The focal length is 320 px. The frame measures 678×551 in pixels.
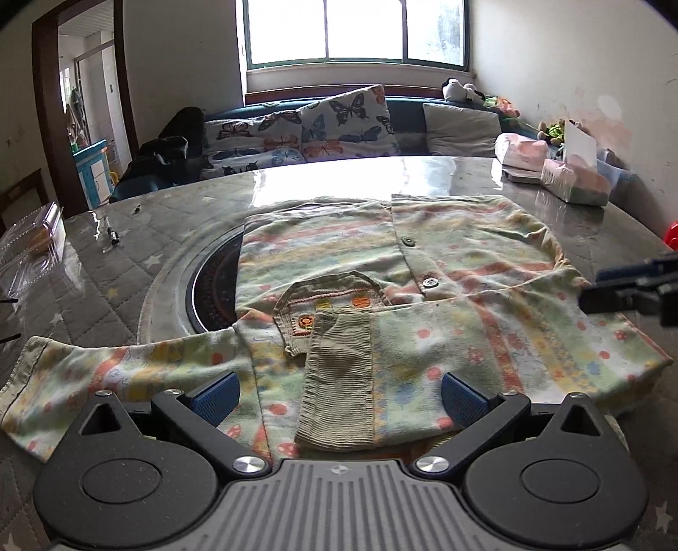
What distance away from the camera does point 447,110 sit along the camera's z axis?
1.747 meters

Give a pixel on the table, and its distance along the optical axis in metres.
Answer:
(127, 259), 0.311 metres

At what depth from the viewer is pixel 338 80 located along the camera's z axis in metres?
2.200

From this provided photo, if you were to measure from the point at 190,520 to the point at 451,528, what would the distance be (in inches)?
1.76

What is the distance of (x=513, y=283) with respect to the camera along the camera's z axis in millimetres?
240

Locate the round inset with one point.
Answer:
[208, 288]

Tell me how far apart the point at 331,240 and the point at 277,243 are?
5.5 centimetres

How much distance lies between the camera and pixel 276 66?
2055 millimetres

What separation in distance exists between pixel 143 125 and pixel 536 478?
237.1 cm

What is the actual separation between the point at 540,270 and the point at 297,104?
6.229 ft

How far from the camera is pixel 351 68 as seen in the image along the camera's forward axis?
2158mm

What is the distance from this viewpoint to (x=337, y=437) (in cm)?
13.7

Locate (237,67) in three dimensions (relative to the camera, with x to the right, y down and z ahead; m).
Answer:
(-0.664, -1.477, 1.538)

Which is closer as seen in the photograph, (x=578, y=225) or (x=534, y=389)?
(x=534, y=389)

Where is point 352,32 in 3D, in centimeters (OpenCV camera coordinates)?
(9.8, -233.2, 203.7)

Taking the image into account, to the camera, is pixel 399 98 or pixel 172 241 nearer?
pixel 172 241

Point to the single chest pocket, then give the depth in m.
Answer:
[326,303], 0.234 m

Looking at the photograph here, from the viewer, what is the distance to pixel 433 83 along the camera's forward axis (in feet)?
7.591

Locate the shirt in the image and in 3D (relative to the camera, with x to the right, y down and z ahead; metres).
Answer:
(424, 305), at (0.056, 0.005, 0.209)

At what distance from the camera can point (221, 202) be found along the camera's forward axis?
417 millimetres

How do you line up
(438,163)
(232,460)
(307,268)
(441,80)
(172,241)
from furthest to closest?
(441,80) → (438,163) → (172,241) → (307,268) → (232,460)
